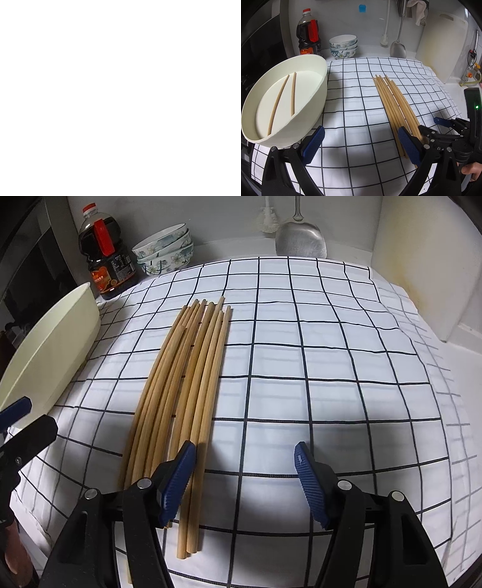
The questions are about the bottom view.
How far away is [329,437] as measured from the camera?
123 millimetres

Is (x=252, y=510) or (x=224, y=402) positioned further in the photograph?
(x=224, y=402)

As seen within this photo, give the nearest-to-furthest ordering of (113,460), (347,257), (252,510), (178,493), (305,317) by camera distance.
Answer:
(178,493) < (252,510) < (113,460) < (305,317) < (347,257)

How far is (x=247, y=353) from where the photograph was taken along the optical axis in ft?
0.572

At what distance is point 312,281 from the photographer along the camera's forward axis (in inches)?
9.40

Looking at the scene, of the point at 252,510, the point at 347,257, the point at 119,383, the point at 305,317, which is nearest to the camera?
the point at 252,510

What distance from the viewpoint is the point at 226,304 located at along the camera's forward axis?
22.6 centimetres

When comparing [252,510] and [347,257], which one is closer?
[252,510]

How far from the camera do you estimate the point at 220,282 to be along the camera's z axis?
0.845ft

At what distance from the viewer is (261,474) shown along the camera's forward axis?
4.55 inches

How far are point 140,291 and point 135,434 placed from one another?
27.6 centimetres

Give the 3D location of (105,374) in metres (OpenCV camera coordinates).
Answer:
(-0.160, -0.023, 0.187)

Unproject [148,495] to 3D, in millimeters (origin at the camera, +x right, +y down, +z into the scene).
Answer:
(-39, 43, 65)

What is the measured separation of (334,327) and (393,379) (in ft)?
0.270

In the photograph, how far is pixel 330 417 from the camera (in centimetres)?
13.1

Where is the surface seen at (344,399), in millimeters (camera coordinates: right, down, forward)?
(81, 5, 138)

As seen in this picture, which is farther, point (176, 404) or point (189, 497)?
point (176, 404)

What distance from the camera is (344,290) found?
8.95 inches

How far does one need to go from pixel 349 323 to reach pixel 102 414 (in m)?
0.280

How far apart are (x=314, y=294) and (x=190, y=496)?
266 millimetres

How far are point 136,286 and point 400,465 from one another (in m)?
0.462

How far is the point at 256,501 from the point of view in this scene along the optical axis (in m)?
0.106

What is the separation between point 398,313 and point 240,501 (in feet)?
1.042
